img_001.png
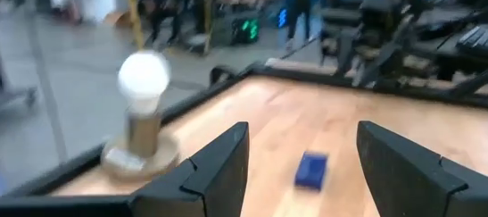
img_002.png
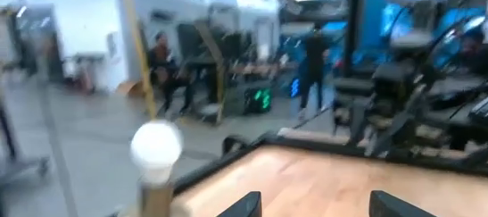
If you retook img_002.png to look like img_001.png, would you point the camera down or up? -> Down.
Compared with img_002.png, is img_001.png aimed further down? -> Yes.
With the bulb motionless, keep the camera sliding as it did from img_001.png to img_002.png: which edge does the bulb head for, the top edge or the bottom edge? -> The bottom edge.
